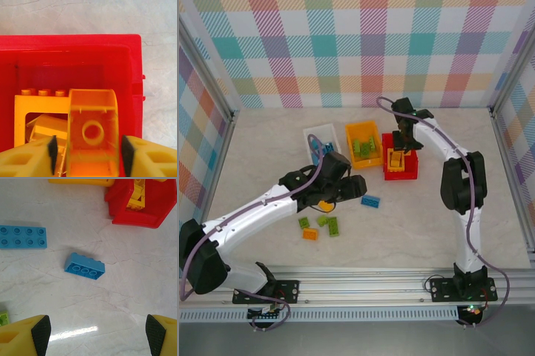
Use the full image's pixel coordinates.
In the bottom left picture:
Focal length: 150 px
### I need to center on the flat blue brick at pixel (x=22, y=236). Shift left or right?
Hmm, left.

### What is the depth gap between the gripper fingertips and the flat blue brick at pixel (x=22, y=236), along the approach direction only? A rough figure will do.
Roughly 137 mm ahead of the tips.

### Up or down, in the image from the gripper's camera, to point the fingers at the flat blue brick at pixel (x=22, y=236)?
Move up in the image.

